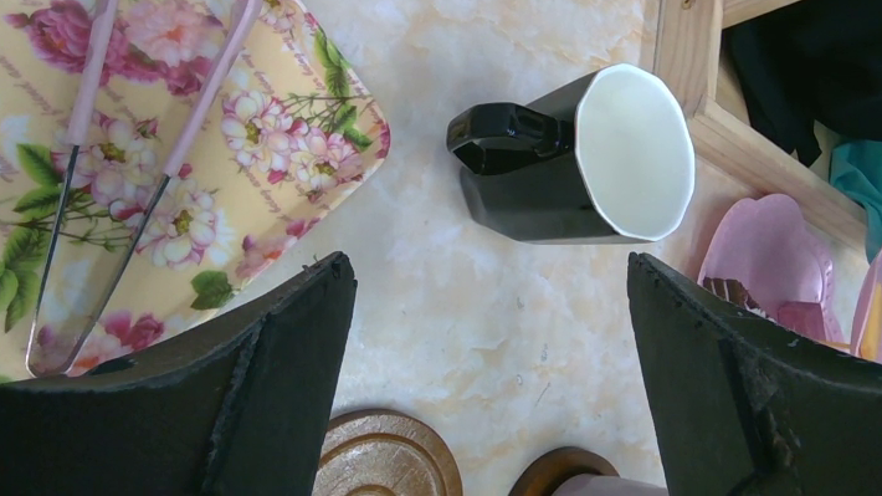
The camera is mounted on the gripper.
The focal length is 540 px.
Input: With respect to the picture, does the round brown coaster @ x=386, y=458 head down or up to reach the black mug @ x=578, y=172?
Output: Up
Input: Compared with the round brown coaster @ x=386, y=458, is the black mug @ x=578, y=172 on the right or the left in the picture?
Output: Right
